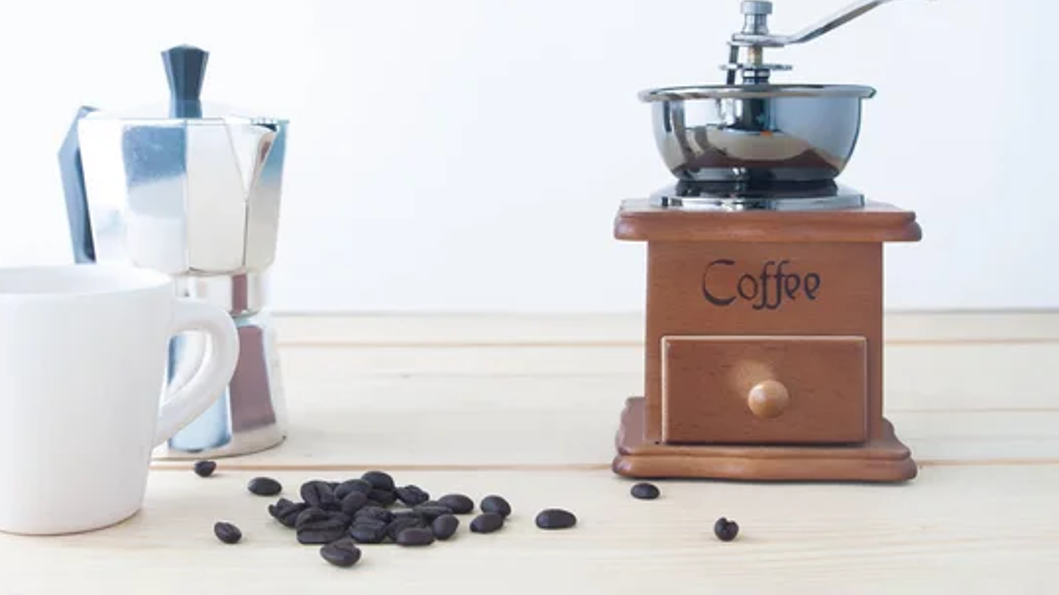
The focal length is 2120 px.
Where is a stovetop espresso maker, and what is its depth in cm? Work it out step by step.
Location: (189, 234)
Opposite edges: (166, 54), (256, 450)
Size in pixels = √((256 − 166)² + (450 − 54)²) = 406 px
Physical size ≈ 15.3 cm
Distance = focal length × physical size / size in pixels = 2120 × 15.3 / 406 = 79.9 cm
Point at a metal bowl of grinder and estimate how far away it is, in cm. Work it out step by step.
Location: (757, 130)
Opposite edges: (655, 132), (859, 128)
Size in pixels = √((859 − 655)² + (132 − 128)²) = 204 px
Physical size ≈ 7.3 cm
Distance = focal length × physical size / size in pixels = 2120 × 7.3 / 204 = 75.9 cm
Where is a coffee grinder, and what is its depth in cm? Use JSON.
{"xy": [773, 256], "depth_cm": 76.2}
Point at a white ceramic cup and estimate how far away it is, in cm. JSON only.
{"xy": [71, 387], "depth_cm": 68.4}
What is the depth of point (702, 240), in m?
0.760
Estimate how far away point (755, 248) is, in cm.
76.3
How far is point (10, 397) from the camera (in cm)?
68.2
